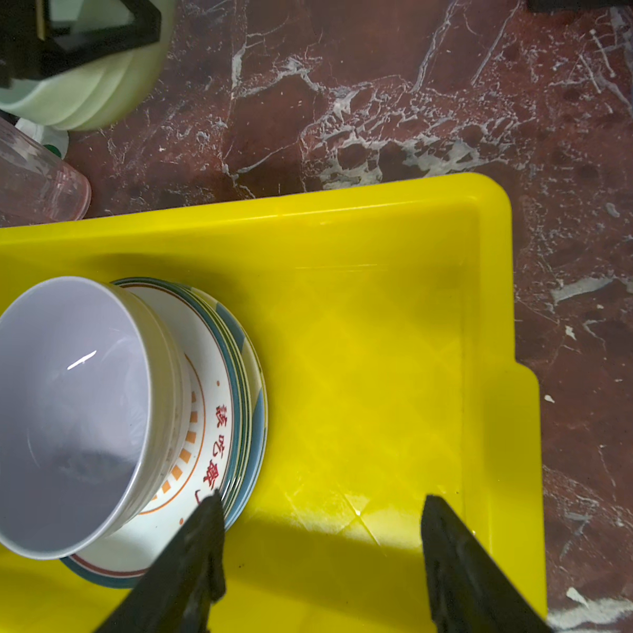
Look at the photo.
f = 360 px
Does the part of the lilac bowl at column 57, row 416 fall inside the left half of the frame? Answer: yes
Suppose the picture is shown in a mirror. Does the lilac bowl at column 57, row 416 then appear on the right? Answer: yes
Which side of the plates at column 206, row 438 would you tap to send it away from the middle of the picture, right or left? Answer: right
